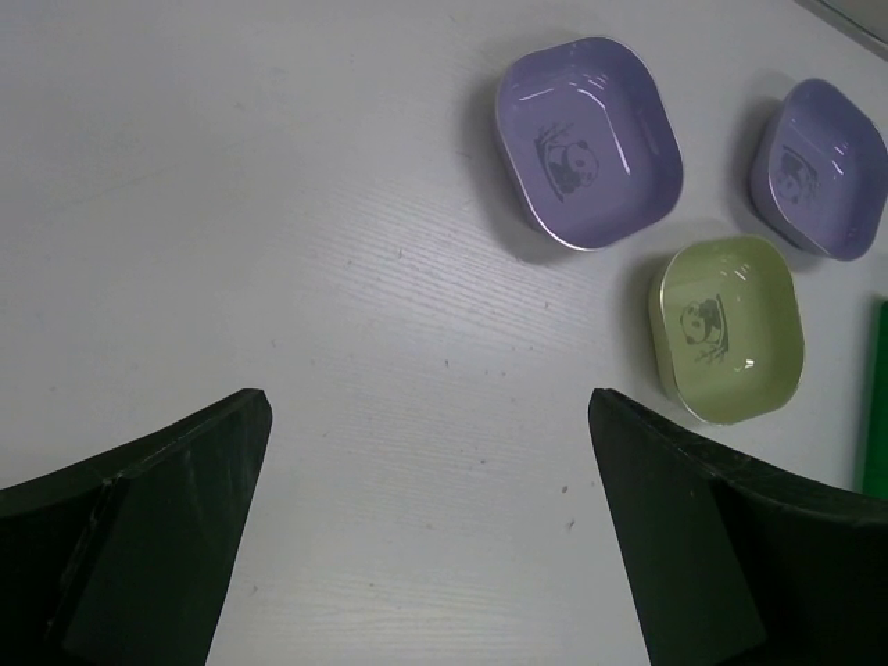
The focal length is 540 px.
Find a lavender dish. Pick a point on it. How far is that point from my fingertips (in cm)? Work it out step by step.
Where the fingertips would meet: at (426, 400), depth ≈ 14.9 cm
Lavender dish: at (587, 139), depth ≈ 41.5 cm
Ahead = object depth - fingertip depth = 41.5 - 14.9 = 26.6 cm
Right of the fingertips ≈ 11.3 cm
Down from the fingertips ≈ -17.1 cm
Distance = √(ahead² + right² + down²) = √(26.6² + 11.3² + (-17.1)²) = 33.6 cm
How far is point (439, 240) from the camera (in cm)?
37.2
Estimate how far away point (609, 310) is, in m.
0.42
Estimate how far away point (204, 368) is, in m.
0.32
